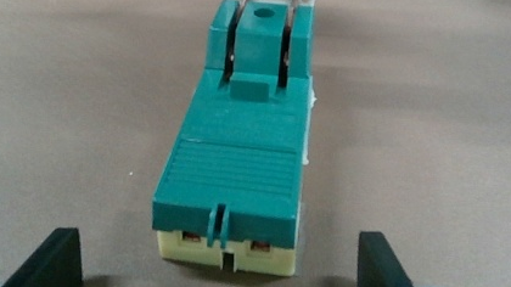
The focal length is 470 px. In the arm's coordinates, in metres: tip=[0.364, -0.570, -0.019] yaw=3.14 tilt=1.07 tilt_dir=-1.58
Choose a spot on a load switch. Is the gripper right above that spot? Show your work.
Load switch: at (241, 136)
Spot straight below the gripper: (218, 258)
Offset right in the image ≈ 0.009 m
Offset up in the image ≈ 0.022 m
Image right, in the arm's axes = (cos(yaw), sin(yaw)) = (cos(3.14), sin(3.14)) = (-1.000, 0.002)
Image up, in the arm's axes = (-sin(yaw), cos(yaw)) = (-0.002, -1.000)
Move = offset right × image right + offset up × image up = 0.009 × (-1.000, 0.002) + 0.022 × (-0.002, -1.000) = (-0.009, -0.022) m
Goal = tip + move = (0.364, -0.570) + (-0.009, -0.022) = (0.355, -0.592) m
Length of the move = √((-0.009)² + (-0.022)²) = 0.024 m
Lined up (within 0.02 m)? 0.024 ≥ 0.02, so no
